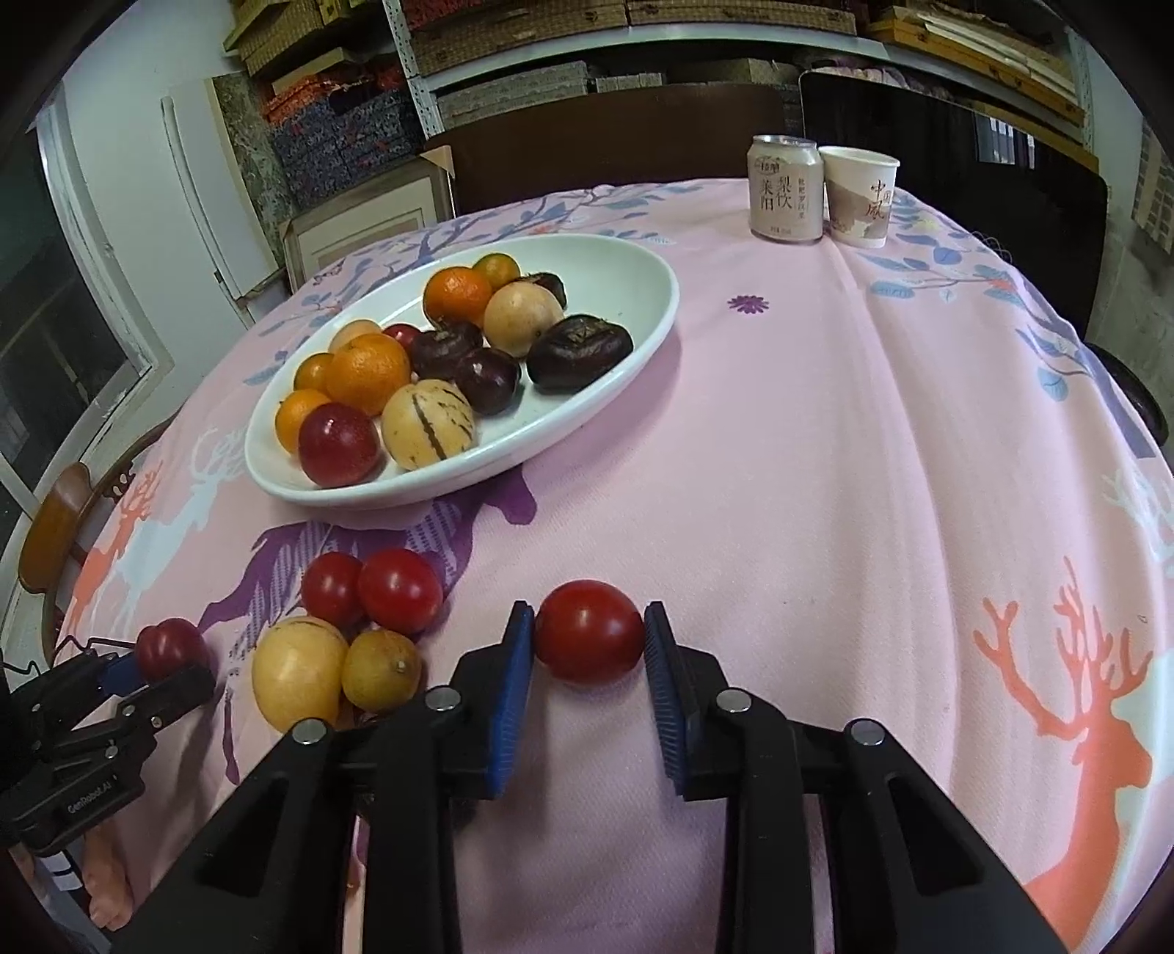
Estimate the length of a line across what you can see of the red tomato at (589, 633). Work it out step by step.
Physical size ≈ 2.8 cm
Edges: (589, 579), (589, 685)
Size in the image = 685 - 579 = 106 px
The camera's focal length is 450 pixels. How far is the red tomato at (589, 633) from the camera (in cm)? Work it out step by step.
Distance from the camera = focal length × physical size / size in the image = 450 × 2.8 / 106 = 11.9 cm
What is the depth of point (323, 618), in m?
0.14
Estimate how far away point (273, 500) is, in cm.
21.6
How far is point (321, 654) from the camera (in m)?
0.12
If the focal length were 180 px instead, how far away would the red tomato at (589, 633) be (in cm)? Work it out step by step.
Distance from the camera = focal length × physical size / size in the image = 180 × 2.8 / 106 = 4.8 cm
